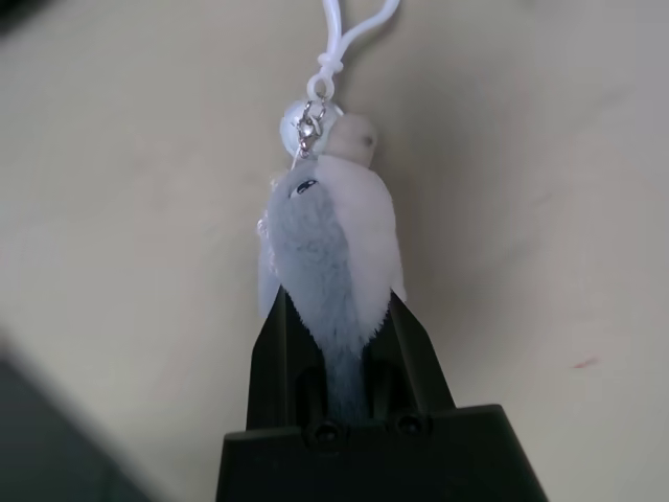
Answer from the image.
Input: What's the range from the camera to pixel column 525, row 146 (m)? Roughly is fine. Answer in a sentence.
Output: I'd estimate 0.16 meters.
Input: What's the depth of pixel column 435, row 126 in this frame (m)? Roughly is fine. Tell me briefly.
Output: 0.16 meters.
Input: camera to pixel column 189, row 149 distance pls
Use m. Roughly is fine. Tell me briefly.
Output: Roughly 0.16 meters.
Input: Depth order question: does pixel column 233, row 367 come after pixel column 559, row 78 going away from the camera? (yes/no)
Output: yes
